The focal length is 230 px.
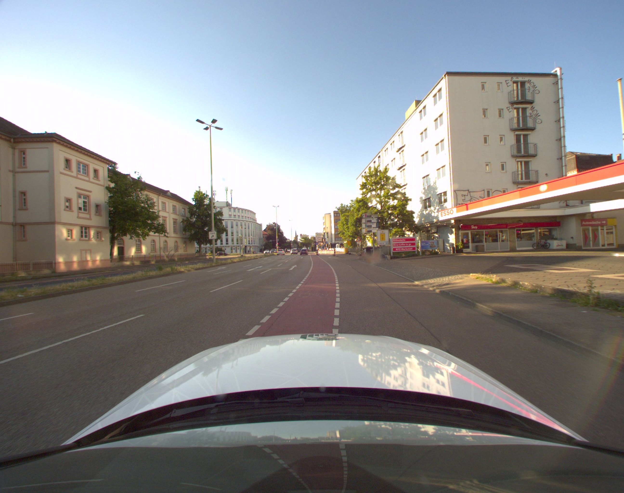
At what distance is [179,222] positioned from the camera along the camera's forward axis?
5094 centimetres

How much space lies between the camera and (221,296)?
774 centimetres

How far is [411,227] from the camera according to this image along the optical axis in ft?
83.2

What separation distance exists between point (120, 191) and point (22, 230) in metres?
8.98

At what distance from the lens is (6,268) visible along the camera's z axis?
21489 millimetres

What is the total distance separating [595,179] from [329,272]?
45.4 feet

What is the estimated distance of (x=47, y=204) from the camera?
73.8 ft

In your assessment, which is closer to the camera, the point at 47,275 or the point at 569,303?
the point at 569,303

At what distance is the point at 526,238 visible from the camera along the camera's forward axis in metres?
25.9

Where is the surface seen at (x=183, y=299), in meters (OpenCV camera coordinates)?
(-4.18, 1.68, 7.36)

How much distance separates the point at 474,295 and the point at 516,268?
7.54m

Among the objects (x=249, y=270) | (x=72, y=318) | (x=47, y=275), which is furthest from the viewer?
(x=47, y=275)

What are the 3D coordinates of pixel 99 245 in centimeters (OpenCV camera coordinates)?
(-2499, 3, 2693)

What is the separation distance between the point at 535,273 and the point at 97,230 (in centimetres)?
3818

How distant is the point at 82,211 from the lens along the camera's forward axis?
25263mm

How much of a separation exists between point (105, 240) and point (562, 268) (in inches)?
1574

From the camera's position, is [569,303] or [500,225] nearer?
[569,303]

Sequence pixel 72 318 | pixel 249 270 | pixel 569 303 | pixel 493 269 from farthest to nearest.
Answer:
pixel 249 270, pixel 493 269, pixel 72 318, pixel 569 303

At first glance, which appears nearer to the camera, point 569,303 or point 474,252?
point 569,303

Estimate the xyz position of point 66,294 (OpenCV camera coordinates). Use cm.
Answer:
(-921, 179, 861)

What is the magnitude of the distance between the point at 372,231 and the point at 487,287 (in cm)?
1932

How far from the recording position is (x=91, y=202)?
86.2 feet

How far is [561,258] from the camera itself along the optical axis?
47.5 ft
